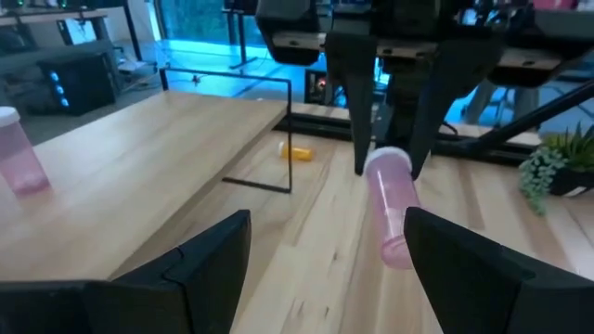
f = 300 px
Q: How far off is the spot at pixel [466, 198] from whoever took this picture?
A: About 18.9 in
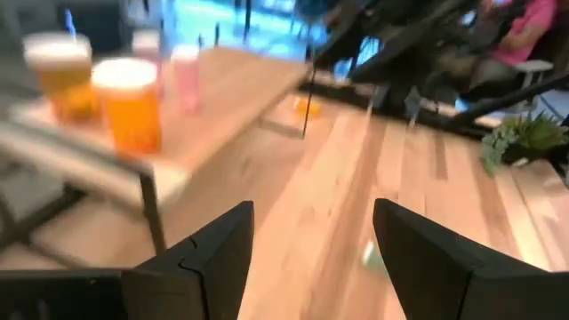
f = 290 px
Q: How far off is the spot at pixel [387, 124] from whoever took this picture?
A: About 27.4 in
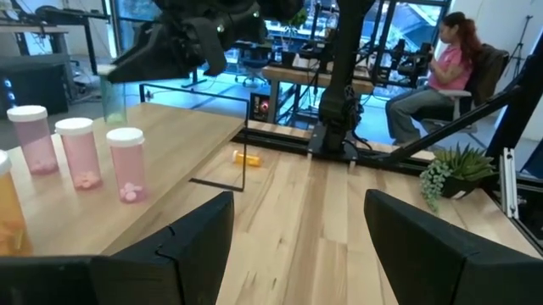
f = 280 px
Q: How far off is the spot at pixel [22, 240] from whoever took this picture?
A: About 7.0 in
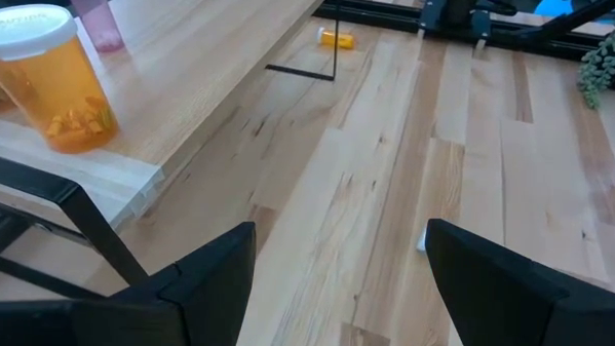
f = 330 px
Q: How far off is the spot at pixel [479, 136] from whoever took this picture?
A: About 17.0 in
